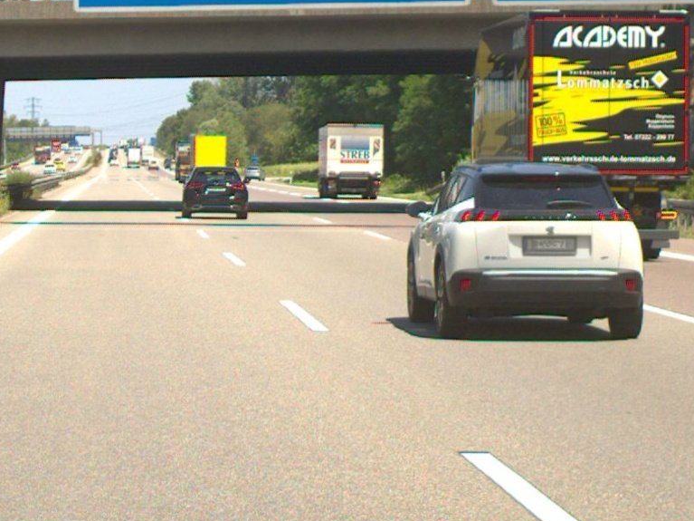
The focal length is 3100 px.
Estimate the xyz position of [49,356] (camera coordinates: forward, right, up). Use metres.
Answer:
(24.09, -2.32, -0.75)

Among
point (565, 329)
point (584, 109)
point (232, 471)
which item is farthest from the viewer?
point (584, 109)

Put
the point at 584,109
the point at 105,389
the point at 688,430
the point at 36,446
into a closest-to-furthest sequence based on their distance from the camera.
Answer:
1. the point at 36,446
2. the point at 688,430
3. the point at 105,389
4. the point at 584,109

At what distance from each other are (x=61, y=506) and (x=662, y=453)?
4.10m

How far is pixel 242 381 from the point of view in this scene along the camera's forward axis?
21.1m

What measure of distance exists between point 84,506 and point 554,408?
6.23 meters

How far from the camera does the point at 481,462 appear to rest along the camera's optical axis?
1581cm

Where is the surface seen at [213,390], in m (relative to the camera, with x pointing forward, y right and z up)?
(20.55, -0.89, -0.85)

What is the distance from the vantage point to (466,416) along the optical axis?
62.0ft

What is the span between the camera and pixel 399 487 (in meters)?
14.6

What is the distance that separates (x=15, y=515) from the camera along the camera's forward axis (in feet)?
43.5

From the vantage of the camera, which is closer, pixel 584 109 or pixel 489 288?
pixel 489 288

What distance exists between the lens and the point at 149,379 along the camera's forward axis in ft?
70.7

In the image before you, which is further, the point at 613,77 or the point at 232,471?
the point at 613,77

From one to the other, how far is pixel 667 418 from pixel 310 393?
2.59m

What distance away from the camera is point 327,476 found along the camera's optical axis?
49.1 ft

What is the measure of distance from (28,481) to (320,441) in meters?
2.55

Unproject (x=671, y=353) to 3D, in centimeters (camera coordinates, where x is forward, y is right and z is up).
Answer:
(2519, 261, -74)

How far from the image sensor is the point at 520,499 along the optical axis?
14.2 metres

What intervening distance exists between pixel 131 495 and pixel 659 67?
3485 centimetres

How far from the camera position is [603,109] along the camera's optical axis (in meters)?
48.2

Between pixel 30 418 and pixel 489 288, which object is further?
pixel 489 288

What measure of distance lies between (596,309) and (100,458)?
10.0 meters
